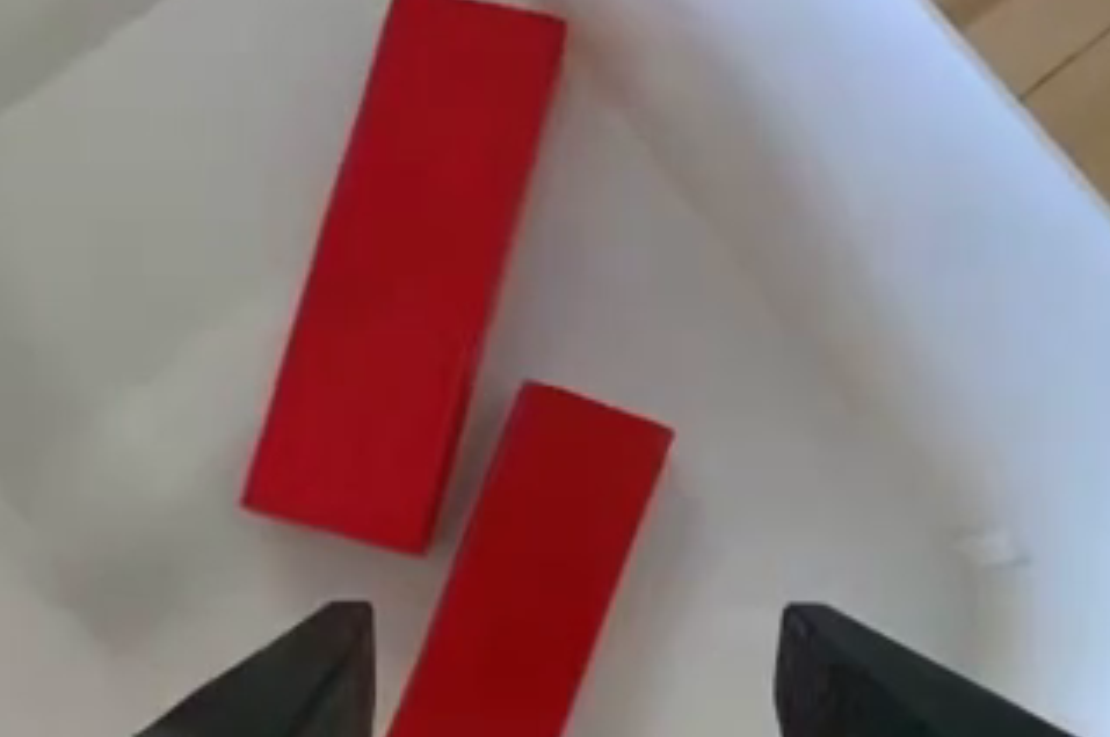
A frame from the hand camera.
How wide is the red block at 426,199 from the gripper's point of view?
~1.2 inches
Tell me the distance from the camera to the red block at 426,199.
~7.2 inches
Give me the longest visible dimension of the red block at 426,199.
~3.6 inches
